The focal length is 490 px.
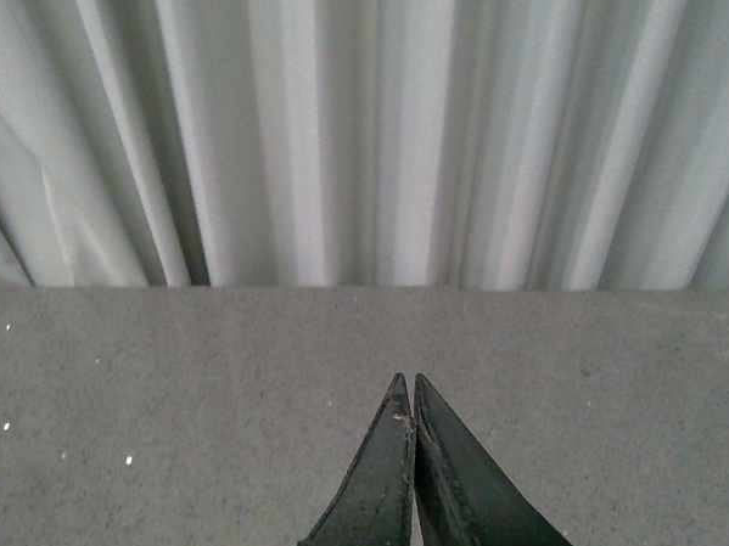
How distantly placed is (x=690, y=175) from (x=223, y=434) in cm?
59.0

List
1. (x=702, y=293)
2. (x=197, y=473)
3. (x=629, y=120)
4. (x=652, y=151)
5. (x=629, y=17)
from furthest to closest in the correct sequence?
(x=702, y=293), (x=652, y=151), (x=629, y=120), (x=629, y=17), (x=197, y=473)

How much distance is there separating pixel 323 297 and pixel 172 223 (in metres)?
0.21

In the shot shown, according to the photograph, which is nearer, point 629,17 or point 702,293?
point 629,17

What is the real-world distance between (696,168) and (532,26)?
0.26 metres

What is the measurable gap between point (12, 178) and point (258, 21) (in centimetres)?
34.5

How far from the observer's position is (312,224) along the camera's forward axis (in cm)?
59.8

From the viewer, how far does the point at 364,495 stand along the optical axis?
6.6 cm

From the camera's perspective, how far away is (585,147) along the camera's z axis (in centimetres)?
57.4

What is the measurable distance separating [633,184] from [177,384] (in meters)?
0.58

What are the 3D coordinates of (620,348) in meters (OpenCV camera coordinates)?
(0.279, 0.082, 0.529)

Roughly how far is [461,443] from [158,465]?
39.3 centimetres

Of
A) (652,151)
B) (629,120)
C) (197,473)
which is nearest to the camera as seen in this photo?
(197,473)

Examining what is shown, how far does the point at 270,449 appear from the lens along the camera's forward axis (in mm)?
411

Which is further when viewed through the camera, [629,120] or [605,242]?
[605,242]

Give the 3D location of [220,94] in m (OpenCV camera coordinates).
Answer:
(-0.156, -0.195, 0.525)

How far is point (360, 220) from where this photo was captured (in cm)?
63.6

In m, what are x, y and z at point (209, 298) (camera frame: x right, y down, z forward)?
(-0.193, 0.032, 0.602)

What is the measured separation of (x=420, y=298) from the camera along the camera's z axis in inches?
24.01

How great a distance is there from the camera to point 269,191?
61.6 centimetres

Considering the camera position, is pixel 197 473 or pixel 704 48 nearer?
pixel 197 473

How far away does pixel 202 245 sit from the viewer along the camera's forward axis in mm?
641

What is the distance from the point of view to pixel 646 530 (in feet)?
1.17
